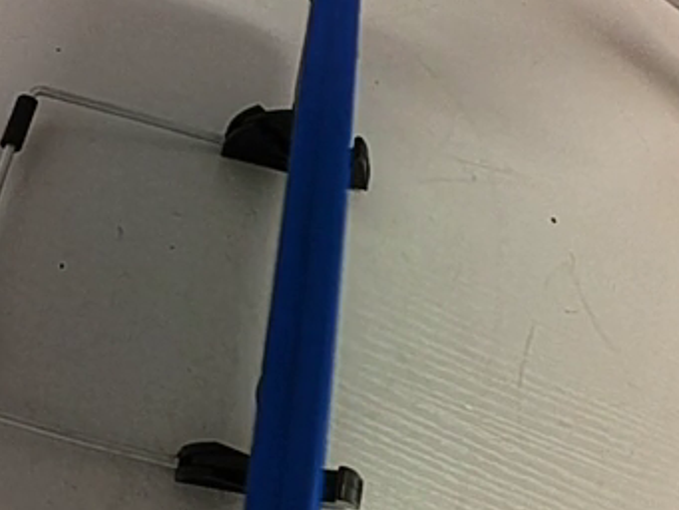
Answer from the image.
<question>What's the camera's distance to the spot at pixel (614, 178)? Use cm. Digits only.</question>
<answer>42.4</answer>
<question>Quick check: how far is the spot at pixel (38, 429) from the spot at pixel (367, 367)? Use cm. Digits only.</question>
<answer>14.4</answer>
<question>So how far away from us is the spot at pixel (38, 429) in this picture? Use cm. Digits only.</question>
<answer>23.7</answer>
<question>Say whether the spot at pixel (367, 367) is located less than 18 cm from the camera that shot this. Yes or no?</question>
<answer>no</answer>
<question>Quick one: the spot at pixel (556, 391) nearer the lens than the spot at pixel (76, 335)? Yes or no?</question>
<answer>no</answer>
